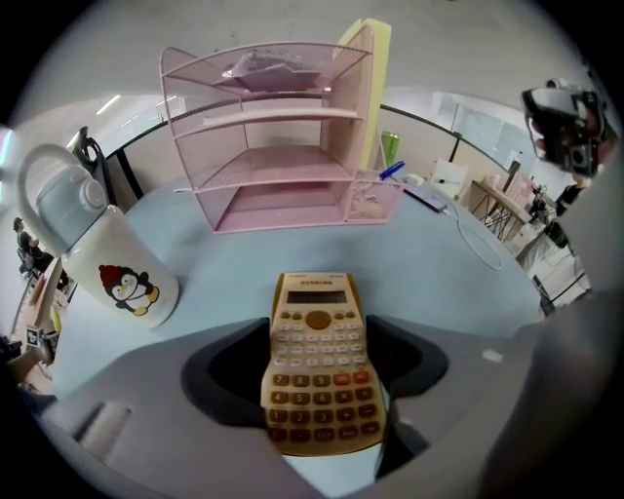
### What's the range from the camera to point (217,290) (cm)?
15.9 cm.

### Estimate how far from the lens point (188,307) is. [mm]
140 mm.

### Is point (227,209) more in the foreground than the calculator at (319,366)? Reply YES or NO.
NO.

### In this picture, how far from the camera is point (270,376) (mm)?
66 mm.

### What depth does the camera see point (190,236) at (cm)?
22.5 cm.

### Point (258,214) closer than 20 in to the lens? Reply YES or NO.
YES.

